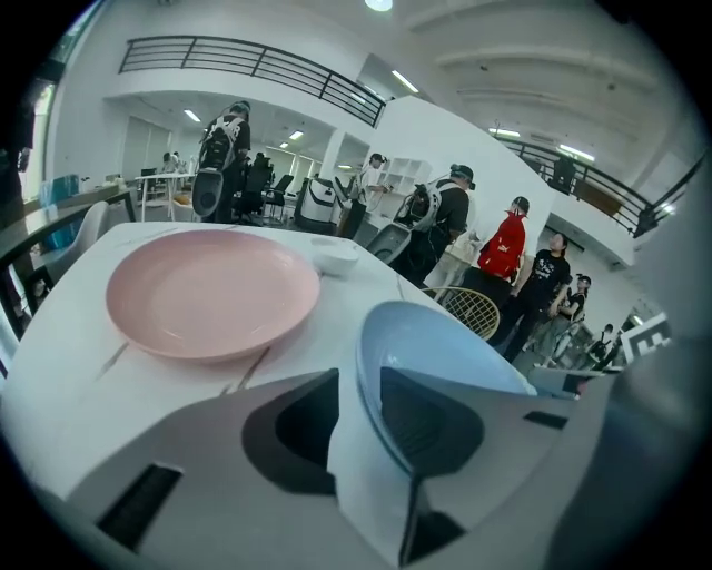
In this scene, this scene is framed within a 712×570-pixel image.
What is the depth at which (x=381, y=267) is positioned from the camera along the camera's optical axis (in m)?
0.47

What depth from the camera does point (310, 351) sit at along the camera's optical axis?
6.42 inches

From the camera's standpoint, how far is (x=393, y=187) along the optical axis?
270.7 centimetres

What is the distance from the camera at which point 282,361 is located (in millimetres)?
141

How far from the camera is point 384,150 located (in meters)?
3.02

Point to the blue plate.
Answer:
(445, 335)

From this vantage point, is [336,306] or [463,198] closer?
[336,306]

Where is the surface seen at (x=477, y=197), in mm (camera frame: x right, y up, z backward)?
(1615, 1196, -1802)

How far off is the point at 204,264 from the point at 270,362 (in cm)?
19.3

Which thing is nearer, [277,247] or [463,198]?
[277,247]

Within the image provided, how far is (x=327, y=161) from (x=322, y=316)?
4.30m

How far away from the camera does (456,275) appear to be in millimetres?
1867

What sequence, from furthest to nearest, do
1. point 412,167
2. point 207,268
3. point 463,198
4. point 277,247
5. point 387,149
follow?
point 387,149
point 412,167
point 463,198
point 277,247
point 207,268

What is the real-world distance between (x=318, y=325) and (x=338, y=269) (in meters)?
0.12

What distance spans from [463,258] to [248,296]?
7.142ft

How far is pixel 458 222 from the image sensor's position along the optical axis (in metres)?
1.15

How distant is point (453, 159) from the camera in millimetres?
1976

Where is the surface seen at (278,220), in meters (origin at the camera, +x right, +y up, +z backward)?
(-1.649, 1.401, -3.239)
